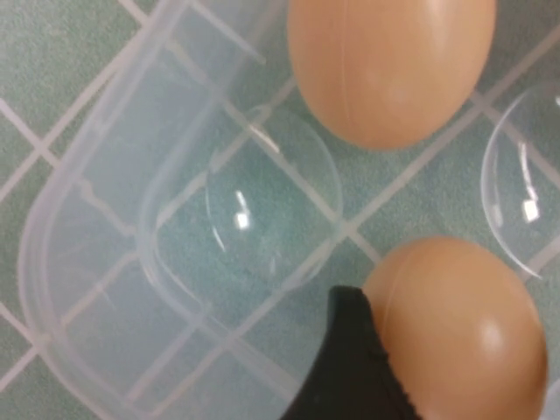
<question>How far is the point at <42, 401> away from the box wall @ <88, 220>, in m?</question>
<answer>Roughly 0.055 m in a straight line.</answer>
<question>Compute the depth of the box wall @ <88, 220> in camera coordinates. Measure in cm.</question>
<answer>15.3 cm.</answer>
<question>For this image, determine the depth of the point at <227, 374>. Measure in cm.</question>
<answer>Its depth is about 15.1 cm.</answer>
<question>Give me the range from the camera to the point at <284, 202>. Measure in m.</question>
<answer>Depth: 0.143 m.</answer>
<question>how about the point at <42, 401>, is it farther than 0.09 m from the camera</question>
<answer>Yes.</answer>
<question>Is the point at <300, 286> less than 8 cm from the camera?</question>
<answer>No.</answer>
